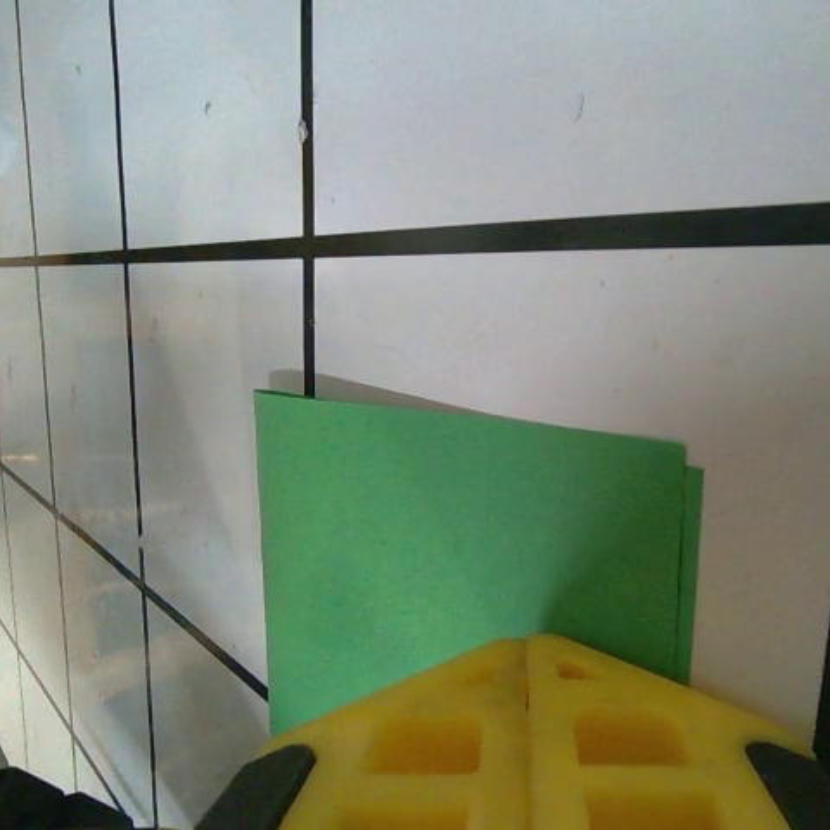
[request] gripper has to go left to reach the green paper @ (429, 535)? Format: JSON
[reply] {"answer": true}
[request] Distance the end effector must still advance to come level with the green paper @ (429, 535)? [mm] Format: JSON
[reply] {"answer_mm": 21}
